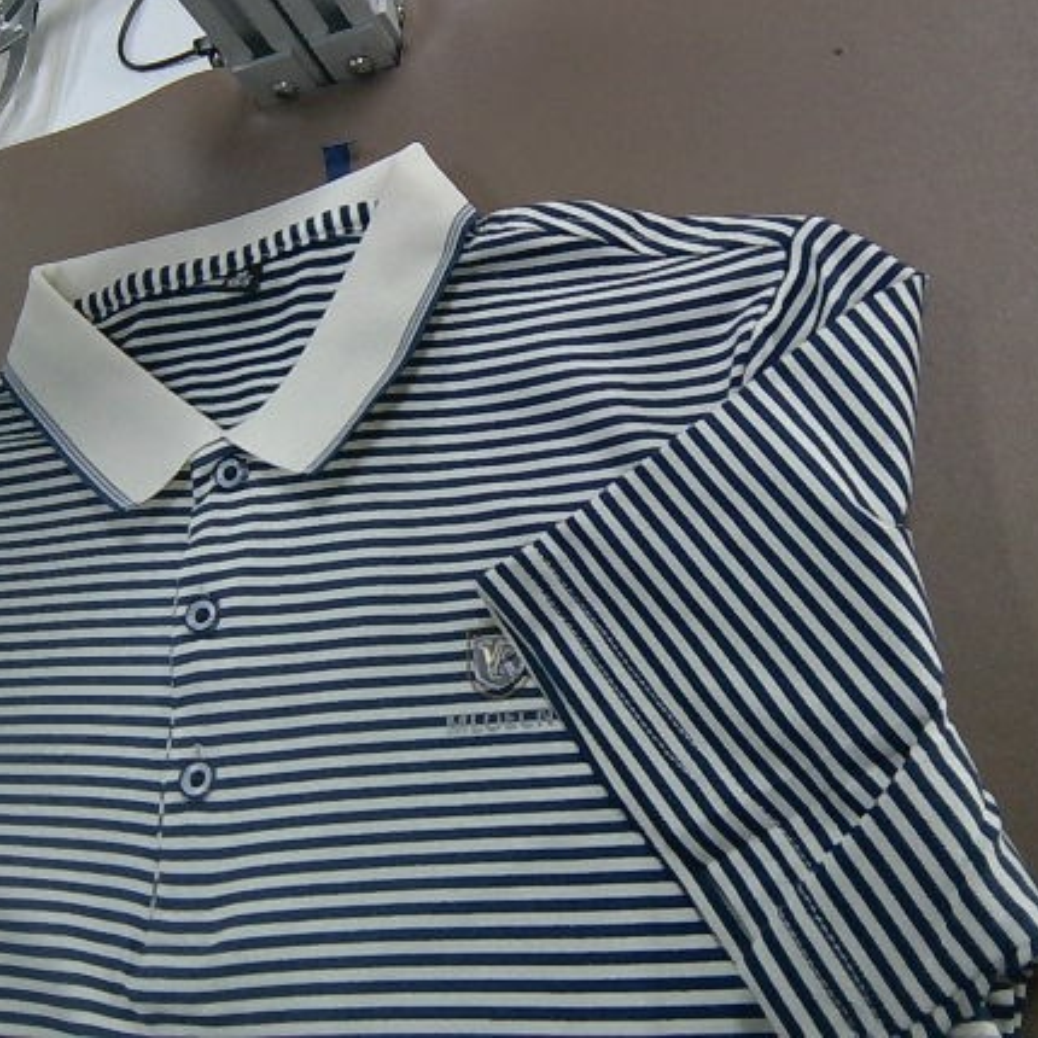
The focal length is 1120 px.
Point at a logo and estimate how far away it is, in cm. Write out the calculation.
Position in the image: (498, 665)
Edges: (498, 631), (498, 696)
Size in the image = 696 - 631 = 65 px
Real size ≈ 1.9 cm
Distance = focal length × real size / size in the image = 1120 × 1.9 / 65 = 32.7 cm
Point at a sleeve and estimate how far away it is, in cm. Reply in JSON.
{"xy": [722, 621], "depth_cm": 30.2}
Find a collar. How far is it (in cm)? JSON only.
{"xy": [121, 428], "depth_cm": 39.4}
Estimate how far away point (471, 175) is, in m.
0.404
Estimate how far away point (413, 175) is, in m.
0.393
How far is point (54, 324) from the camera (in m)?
0.414
